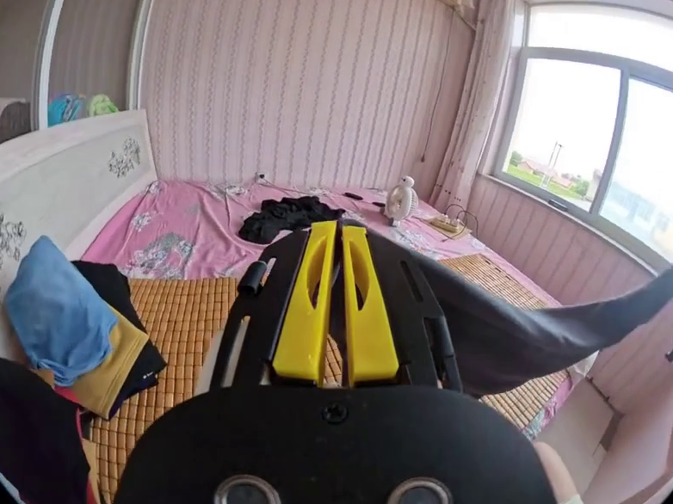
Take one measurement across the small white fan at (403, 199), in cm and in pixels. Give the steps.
Actual size: about 28.7 cm
Edges: (385, 216), (414, 190)
Size in the image = sqrt((414 - 385)^2 + (216 - 190)^2) = 39 px
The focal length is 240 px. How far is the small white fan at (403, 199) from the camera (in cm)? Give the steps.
Distance = focal length * actual size / size in the image = 240 * 28.7 / 39 = 176.6 cm
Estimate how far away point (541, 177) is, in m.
1.824
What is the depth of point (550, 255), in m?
1.603
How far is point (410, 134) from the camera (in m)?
2.345
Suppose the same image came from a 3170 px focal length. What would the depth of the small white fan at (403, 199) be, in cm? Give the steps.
Distance = focal length * actual size / size in the image = 3170 * 28.7 / 39 = 2332.8 cm
